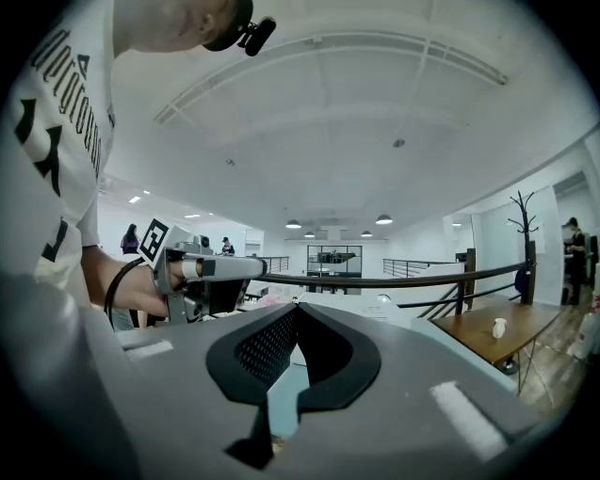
1. Say the depth of the surface at (248, 198).
~4.40m.
2. Let me check the distance from the surface at (268, 162) to the surface at (365, 121).
~2.45m.
3. Report the depth value at the surface at (250, 180).
~4.14m.
4. How far is the surface at (361, 192) from me, looking through this camera?
~4.70m.
5. the depth at the surface at (322, 149)?
~2.90m.
6. Please tell me the depth of the surface at (365, 121) as seen from the camera.
~2.02m.
7. Going by depth from the camera, is the surface at (177, 267) the nearer one relative to the surface at (268, 162)? Yes or no?
Yes.
8. What's the straight distance from the surface at (361, 192) over to the surface at (248, 198)?
~3.92m.
